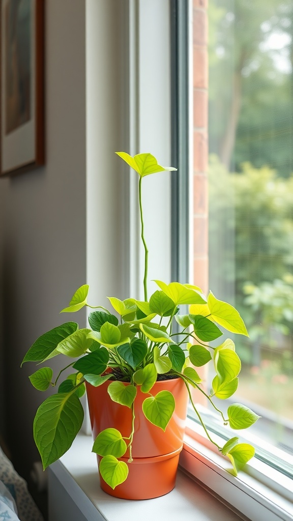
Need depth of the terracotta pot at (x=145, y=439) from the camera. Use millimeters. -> 1031 mm
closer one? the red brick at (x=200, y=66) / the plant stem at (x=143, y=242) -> The plant stem
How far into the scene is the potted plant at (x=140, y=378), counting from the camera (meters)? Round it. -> 1.00 m
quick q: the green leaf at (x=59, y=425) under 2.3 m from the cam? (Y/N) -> Y
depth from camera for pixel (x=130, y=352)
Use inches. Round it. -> 39 in
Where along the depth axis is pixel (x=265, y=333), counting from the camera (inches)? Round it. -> 43 in
